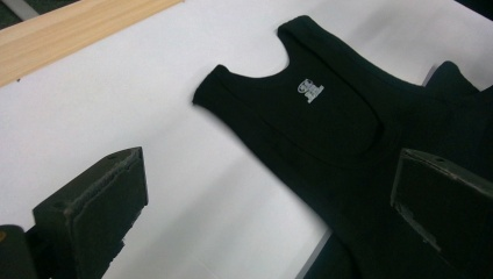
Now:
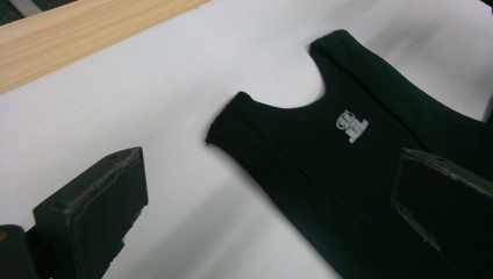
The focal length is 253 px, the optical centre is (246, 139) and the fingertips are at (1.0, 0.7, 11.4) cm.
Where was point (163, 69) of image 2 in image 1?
[157, 50]
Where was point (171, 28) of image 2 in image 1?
[162, 18]
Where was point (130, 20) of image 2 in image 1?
[128, 14]
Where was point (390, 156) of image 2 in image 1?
[341, 113]
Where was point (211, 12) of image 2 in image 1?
[195, 4]
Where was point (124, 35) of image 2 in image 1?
[124, 26]
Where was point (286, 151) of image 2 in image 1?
[256, 108]
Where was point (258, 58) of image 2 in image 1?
[234, 40]
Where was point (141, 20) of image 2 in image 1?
[137, 13]
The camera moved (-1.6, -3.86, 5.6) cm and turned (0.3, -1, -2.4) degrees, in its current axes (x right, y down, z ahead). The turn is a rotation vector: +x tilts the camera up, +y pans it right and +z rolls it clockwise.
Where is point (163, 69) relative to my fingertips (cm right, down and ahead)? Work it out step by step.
Same point in image 1: (157, 50)
Lens distortion: small
With the camera's turn undone = (157, 50) rotated by (-0.3, 1, 2.4) degrees = (166, 48)
Shift in y = 48 - 69 = -21 px
Pixels from centre = 48 - 139 = -91 px
Depth = (focal length × move down - pixels from centre × move ahead) / shift = (253 × (-3.86) - (-91) × 5.6) / (-21) = (-976.58 - (-509.6)) / (-21) = -466.98 / (-21) = 22.2 cm
Right of the camera = (x - centre x) × depth / focal length = (163 - 246) × 22.2 / 253 = -7.3 cm
Down from the camera = (y - centre y) × depth / focal length = (69 - 139) × 22.2 / 253 = -6.1 cm
Offset = (right, down, depth) - fingertips = (-7.3, -6.1, 22.2) - (1.0, 0.7, 11.4) = (-8.3, -6.8, 10.8) cm
Between the fingers? no
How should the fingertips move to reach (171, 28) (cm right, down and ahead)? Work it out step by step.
Same point in image 1: (162, 18)
Lens distortion: small, but there's too little parallax to triangulate reliably
Estimated depth ≈ 24.4 cm
Right of the camera = (x - centre x) × depth / focal length = (171 - 246) × 24.4 / 253 = -7.2 cm
Down from the camera = (y - centre y) × depth / focal length = (28 - 139) × 24.4 / 253 = -10.7 cm
Offset = (right, down, depth) - fingertips = (-7.2, -10.7, 24.4) - (1.0, 0.7, 11.4) = (-8.2, -11.4, 13.0) cm
Between the fingers? no
